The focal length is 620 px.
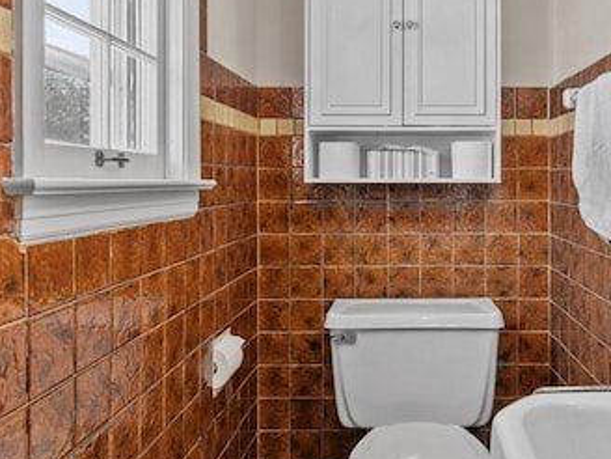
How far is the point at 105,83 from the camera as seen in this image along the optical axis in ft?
4.22

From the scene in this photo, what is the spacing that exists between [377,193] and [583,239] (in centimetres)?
71

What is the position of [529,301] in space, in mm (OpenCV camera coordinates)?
(789, 253, 2112)

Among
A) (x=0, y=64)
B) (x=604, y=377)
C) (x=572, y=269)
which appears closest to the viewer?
(x=0, y=64)

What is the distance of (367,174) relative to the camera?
204cm

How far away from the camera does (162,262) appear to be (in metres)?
1.40

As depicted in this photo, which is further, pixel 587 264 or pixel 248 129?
pixel 248 129

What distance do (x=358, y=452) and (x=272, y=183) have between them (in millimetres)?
912

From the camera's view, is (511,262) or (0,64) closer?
(0,64)

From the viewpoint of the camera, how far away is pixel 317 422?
226 centimetres

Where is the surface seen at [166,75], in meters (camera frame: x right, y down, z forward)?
(-0.32, -0.36, 1.49)

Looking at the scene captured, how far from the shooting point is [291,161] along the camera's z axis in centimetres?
217

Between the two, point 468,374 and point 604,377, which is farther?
point 468,374

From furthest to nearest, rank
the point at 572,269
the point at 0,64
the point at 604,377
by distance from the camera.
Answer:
1. the point at 572,269
2. the point at 604,377
3. the point at 0,64

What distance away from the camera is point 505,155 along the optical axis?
208 cm

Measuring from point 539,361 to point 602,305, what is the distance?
25.2 inches

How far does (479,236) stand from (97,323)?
4.46 feet

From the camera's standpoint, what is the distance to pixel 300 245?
2.19 meters

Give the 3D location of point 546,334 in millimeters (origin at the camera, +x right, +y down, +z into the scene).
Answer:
(849, 371, 2117)

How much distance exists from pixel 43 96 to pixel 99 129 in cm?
33

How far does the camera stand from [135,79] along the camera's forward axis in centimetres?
142

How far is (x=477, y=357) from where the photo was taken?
6.27 ft

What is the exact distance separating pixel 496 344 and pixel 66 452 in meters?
1.27
